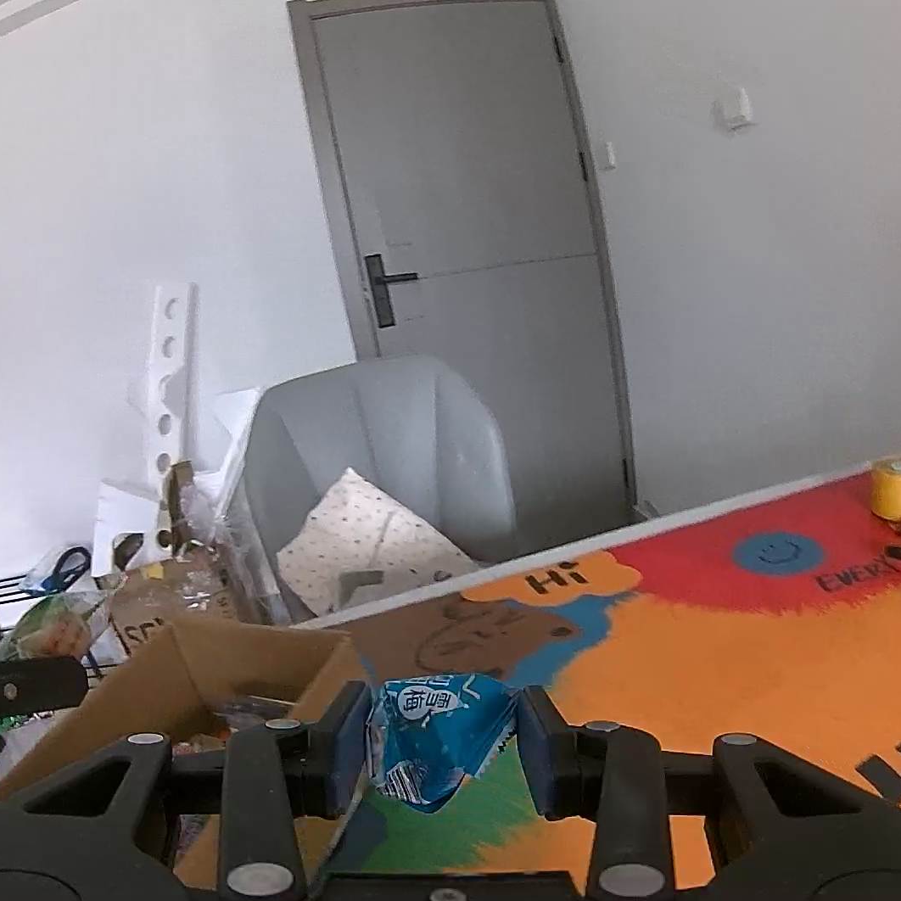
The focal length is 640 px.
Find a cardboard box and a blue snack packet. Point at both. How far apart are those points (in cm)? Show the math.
Cardboard box: pixel (200, 661), depth ≈ 41.9 cm
Blue snack packet: pixel (436, 730), depth ≈ 12.6 cm
Offset across the image ≈ 17.7 cm
Depth offset = 41.9 − 12.6 = 29.3 cm
Straight-line distance = √(offset across the image² + depth offset²) = √(17.7² + 29.3²) = 34.2 cm
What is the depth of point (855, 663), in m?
0.39
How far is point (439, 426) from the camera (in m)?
1.16
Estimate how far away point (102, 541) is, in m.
1.64
